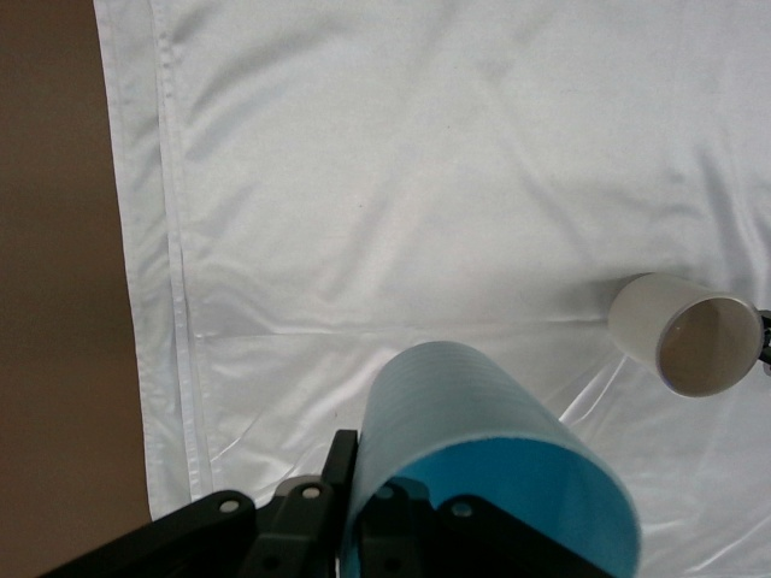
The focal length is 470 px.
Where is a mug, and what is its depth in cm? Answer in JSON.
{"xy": [687, 343], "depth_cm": 42.0}
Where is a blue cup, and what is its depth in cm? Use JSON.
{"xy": [470, 422], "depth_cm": 11.5}
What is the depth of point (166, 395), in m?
0.461
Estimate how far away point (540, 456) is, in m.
0.167
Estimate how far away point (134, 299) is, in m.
0.431
